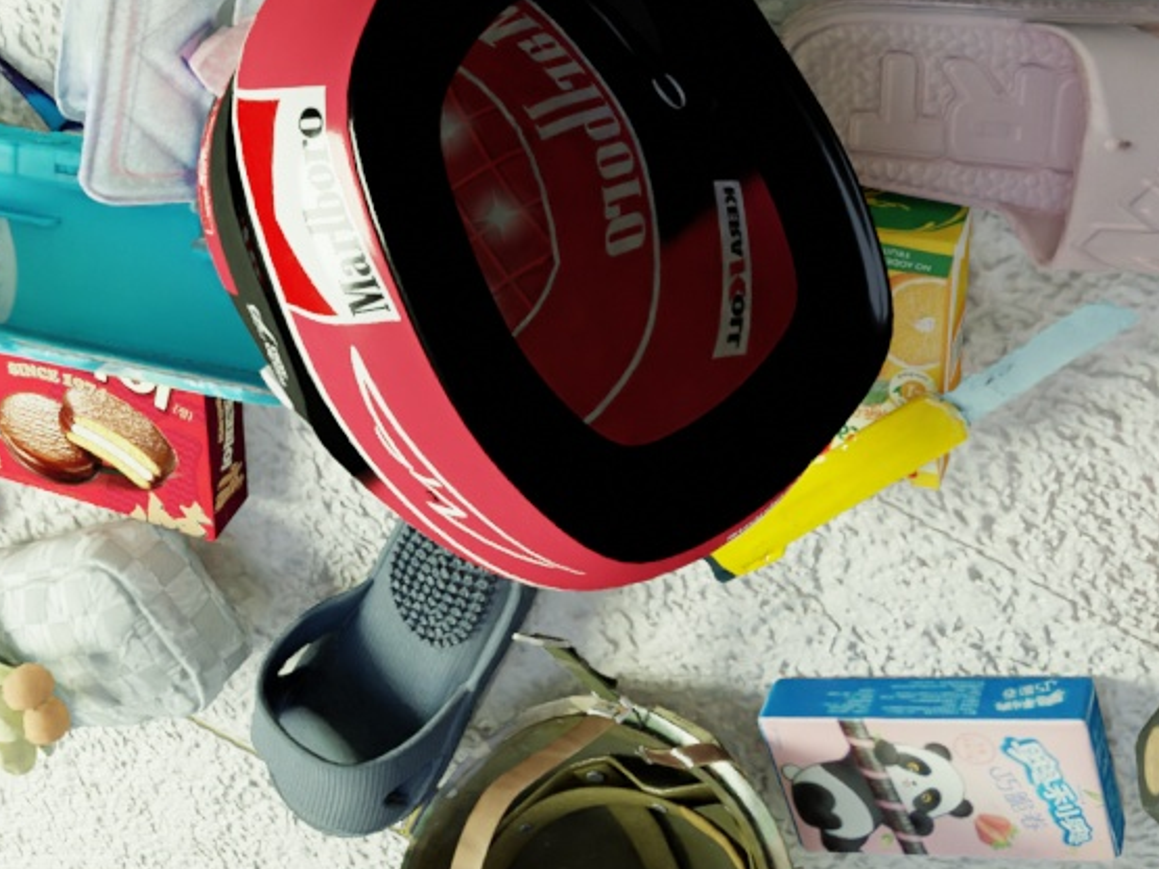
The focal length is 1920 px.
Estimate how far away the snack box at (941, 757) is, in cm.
88.7
